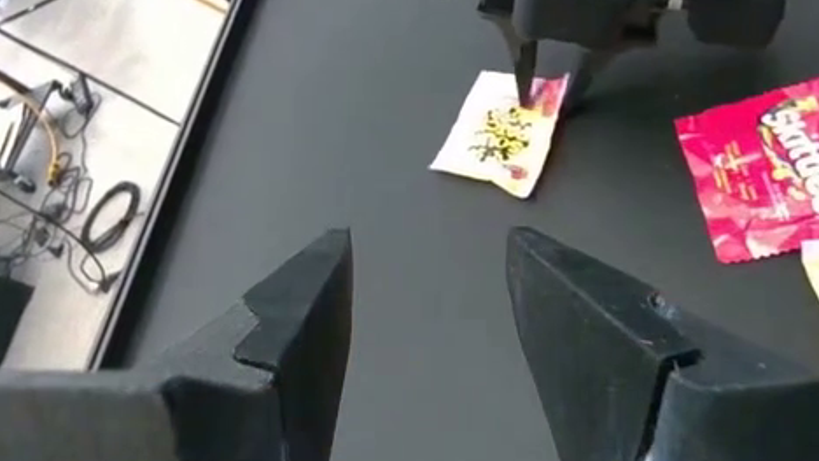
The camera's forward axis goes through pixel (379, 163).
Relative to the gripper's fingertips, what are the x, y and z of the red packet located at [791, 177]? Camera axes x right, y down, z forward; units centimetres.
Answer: (18.2, -1.2, 15.2)
